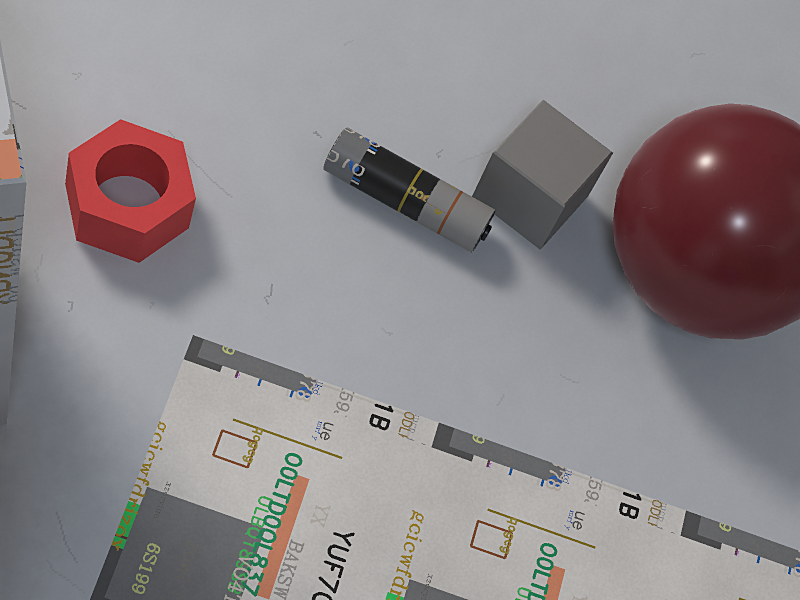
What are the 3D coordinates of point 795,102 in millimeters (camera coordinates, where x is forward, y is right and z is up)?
(609, 127, 63)

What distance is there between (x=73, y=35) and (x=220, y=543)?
0.537 feet

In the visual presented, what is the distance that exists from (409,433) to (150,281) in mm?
84

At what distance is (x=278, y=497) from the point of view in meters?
0.507

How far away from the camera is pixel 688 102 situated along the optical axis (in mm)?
600

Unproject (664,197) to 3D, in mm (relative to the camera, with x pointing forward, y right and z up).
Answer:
(515, 72, 28)

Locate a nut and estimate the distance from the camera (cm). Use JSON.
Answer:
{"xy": [140, 162], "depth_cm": 53.7}

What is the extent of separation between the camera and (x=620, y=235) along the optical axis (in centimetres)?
53.2

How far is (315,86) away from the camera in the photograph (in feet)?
1.877

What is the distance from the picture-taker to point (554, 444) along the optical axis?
0.532 m

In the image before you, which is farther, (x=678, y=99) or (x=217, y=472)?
(x=678, y=99)

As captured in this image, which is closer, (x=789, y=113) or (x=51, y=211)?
(x=51, y=211)

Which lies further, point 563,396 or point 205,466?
point 563,396

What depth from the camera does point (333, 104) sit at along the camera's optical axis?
570 millimetres

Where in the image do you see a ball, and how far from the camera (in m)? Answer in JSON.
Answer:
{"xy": [715, 222], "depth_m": 0.508}

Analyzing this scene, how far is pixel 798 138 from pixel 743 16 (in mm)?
112

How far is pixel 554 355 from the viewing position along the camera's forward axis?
21.49 inches

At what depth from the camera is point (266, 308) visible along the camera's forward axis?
1.749 feet
